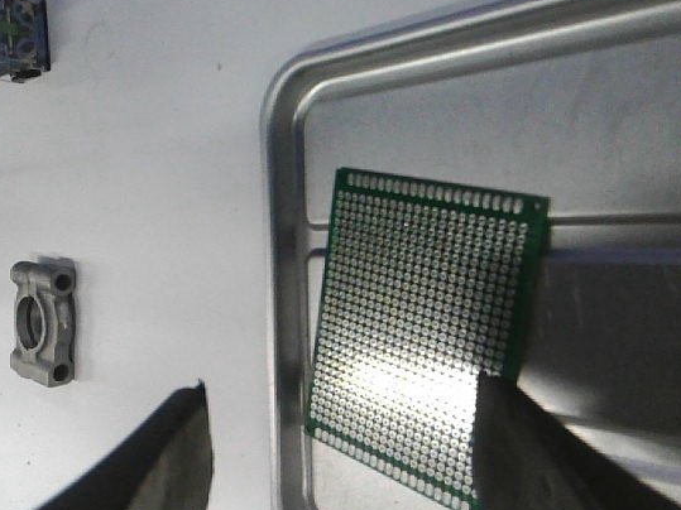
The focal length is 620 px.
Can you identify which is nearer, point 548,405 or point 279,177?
point 548,405

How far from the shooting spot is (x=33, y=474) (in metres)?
0.31

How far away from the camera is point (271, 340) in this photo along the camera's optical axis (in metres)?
0.18

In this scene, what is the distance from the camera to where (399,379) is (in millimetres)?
165

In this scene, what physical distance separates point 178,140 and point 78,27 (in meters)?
0.08

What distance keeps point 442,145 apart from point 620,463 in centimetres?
8.1

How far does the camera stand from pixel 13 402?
0.32 metres

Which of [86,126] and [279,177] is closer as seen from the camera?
[279,177]

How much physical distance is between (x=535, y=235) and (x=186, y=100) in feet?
0.45

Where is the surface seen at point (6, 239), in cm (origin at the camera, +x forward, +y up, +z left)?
(31.4, 0.8, 16.9)

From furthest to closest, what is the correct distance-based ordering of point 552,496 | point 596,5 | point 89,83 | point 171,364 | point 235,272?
point 89,83
point 171,364
point 235,272
point 596,5
point 552,496

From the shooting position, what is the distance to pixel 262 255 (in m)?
0.20

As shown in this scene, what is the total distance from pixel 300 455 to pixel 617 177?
11.9 cm

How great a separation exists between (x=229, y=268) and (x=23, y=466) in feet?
0.64

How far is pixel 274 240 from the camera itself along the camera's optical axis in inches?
7.22

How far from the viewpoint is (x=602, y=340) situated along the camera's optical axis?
13.3 centimetres

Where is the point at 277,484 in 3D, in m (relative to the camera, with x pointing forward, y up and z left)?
(0.187, -0.069, 0.019)

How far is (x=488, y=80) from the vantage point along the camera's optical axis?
0.15m

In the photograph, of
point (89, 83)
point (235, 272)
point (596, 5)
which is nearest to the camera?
point (596, 5)

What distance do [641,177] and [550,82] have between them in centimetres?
2.8

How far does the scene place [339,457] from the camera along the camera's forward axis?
18.1 cm

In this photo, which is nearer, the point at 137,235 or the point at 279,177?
the point at 279,177

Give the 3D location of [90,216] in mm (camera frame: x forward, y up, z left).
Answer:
(264, 16, 106)
